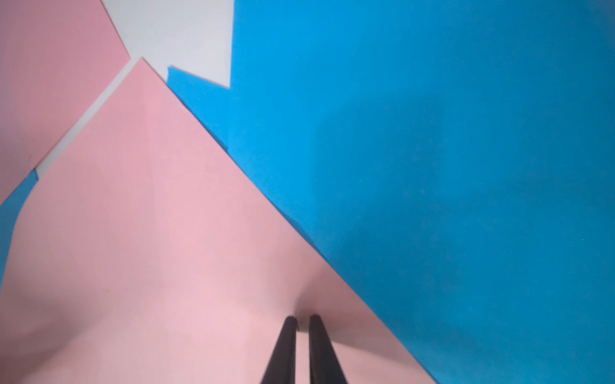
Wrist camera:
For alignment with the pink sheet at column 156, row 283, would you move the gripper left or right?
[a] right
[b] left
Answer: b
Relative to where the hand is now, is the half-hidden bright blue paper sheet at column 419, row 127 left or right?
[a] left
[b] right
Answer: b
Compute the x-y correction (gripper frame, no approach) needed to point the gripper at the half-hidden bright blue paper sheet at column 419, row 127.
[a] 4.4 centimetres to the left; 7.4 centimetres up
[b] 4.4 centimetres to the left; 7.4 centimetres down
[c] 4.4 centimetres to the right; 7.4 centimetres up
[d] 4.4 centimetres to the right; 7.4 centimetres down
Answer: c
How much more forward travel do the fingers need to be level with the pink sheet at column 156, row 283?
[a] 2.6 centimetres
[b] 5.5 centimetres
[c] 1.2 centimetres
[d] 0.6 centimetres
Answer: a
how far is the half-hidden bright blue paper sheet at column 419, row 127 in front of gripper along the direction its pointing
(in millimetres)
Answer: 23 millimetres
